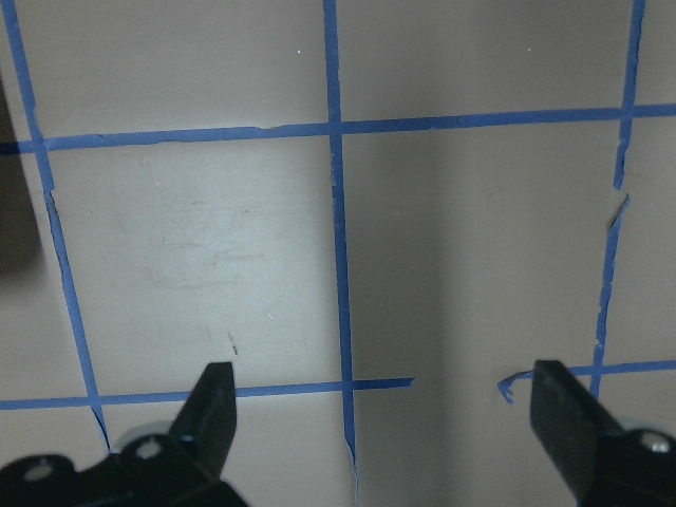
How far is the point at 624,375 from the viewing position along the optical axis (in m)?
0.47

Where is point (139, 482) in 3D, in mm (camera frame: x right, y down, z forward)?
(-37, 41, 88)

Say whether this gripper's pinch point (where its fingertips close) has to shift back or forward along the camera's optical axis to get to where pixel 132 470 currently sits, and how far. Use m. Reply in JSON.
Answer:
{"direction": "back", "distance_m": 0.067}

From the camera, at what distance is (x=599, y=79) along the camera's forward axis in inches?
15.29

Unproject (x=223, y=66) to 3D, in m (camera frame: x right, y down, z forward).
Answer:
(-0.094, -0.142, 0.378)

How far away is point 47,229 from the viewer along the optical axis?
0.41 meters

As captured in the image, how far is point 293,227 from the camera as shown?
417 millimetres

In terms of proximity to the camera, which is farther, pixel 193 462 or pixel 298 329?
pixel 298 329

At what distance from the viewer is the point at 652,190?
41.6 centimetres

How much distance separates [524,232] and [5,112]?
42.9cm

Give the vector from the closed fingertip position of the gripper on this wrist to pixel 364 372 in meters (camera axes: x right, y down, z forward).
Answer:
(0.005, 0.073, 0.301)

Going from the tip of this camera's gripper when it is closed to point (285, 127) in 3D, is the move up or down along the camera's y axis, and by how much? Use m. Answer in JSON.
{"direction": "up", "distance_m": 0.138}

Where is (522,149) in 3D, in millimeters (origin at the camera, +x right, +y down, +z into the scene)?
(143, -83, 403)

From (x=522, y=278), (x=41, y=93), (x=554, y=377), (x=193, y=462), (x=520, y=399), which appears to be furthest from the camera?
(x=520, y=399)

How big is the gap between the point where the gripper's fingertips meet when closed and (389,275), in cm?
27.4

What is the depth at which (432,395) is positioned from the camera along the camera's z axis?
469 millimetres

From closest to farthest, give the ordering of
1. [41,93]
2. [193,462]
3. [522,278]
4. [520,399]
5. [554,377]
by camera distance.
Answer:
[193,462] < [554,377] < [41,93] < [522,278] < [520,399]

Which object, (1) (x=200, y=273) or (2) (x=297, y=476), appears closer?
(1) (x=200, y=273)

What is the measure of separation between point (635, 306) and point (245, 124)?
378mm

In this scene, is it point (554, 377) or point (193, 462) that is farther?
point (554, 377)

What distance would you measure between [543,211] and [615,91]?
4.25 inches

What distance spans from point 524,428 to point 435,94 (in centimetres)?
32.8

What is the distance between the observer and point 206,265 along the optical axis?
425 millimetres

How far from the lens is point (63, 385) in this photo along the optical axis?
0.45 metres

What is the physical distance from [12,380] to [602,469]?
50.8cm

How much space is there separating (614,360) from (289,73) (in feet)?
1.27

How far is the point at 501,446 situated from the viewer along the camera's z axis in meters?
0.49
